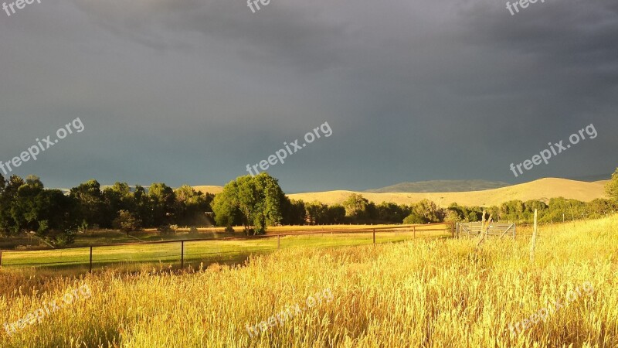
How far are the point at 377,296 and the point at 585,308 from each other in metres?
2.76

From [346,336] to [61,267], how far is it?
29861 millimetres

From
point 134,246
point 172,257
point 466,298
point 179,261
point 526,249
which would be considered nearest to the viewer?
point 466,298

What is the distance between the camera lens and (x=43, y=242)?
4678cm

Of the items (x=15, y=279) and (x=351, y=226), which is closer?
(x=15, y=279)

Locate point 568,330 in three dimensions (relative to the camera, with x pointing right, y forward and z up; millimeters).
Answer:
(3088, 5203, -1858)

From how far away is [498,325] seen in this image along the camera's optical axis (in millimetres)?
5066

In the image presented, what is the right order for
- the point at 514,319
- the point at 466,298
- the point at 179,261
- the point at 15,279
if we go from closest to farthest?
the point at 514,319 < the point at 466,298 < the point at 15,279 < the point at 179,261

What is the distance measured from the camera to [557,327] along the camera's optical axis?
5.23 metres

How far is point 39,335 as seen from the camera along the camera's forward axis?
6227 millimetres

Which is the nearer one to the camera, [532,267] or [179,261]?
[532,267]

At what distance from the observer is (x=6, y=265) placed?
28.2 metres

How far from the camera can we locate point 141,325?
557cm

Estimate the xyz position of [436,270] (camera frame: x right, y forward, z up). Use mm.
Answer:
(2863, 9867, -2167)

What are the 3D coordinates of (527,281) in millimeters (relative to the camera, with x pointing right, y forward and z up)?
(3612, 7250, -1784)

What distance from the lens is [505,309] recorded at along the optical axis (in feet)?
18.2

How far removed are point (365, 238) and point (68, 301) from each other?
39666 millimetres

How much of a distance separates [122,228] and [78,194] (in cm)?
993

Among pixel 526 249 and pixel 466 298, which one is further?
pixel 526 249

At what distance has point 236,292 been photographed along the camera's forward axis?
23.3 feet

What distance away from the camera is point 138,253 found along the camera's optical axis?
45.8 m

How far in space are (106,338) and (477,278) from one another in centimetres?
606

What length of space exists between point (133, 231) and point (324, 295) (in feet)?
224
